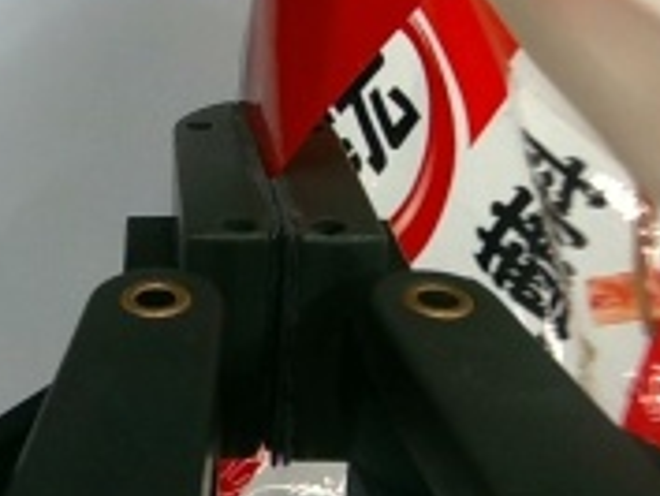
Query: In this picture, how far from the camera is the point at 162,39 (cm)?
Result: 20.9 centimetres
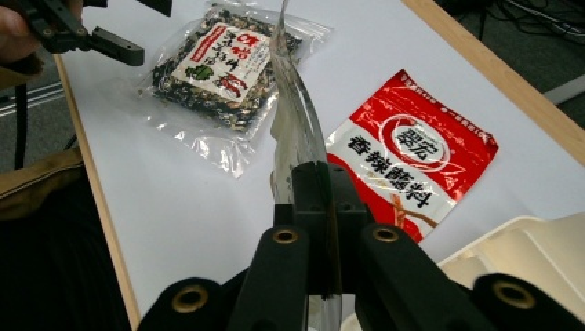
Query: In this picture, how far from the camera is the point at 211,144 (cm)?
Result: 34.8 centimetres
